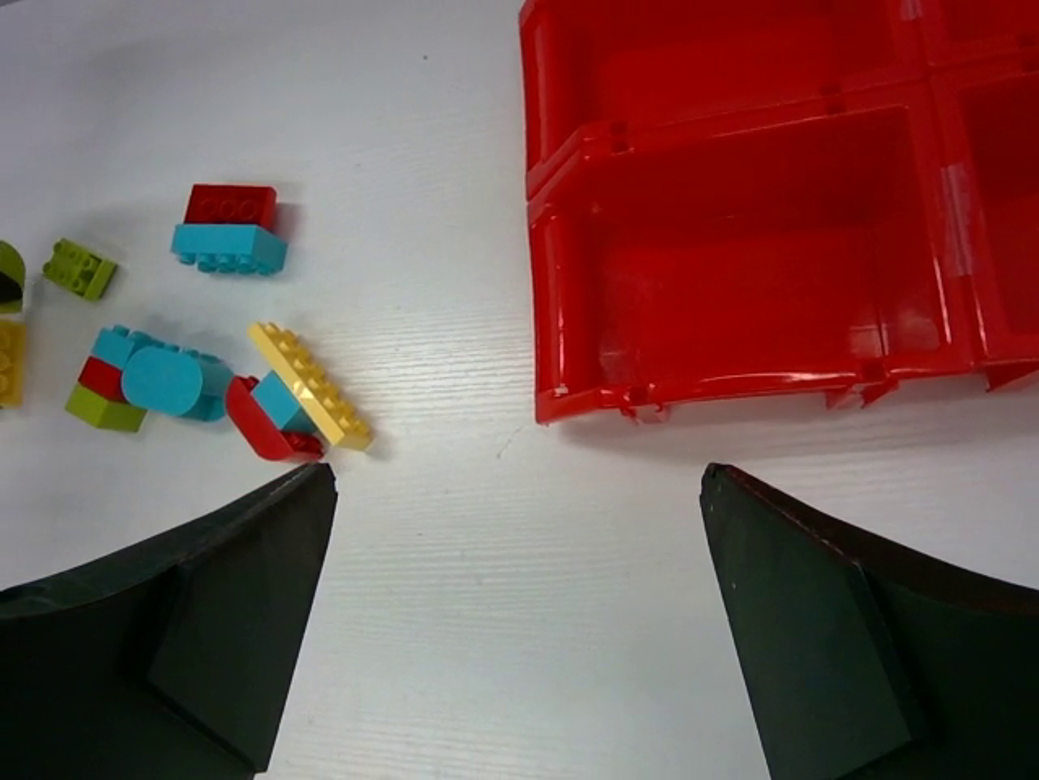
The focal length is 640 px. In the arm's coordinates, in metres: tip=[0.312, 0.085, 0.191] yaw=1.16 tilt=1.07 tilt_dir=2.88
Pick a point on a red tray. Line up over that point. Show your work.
Red tray: at (715, 382)
Going straight down, the gripper lands at: (618, 497)
Error right in the image: about 0.050 m
Error up in the image: about 0.043 m
Image right, in the arm's axes = (cos(yaw), sin(yaw)) = (cos(1.16), sin(1.16)) = (0.399, 0.917)
Image up, in the arm's axes = (-sin(yaw), cos(yaw)) = (-0.917, 0.399)
Move = error right * image right + error up * image up = 0.050 * (0.399, 0.917) + 0.043 * (-0.917, 0.399) = (-0.019, 0.063) m
Target = tip + move = (0.312, 0.085) + (-0.019, 0.063) = (0.293, 0.148) m
Distance to move = sqrt((-0.019)^2 + 0.063^2) = 0.066 m
Lined up already (within 0.02 m)? 0.066 >= 0.02, so no
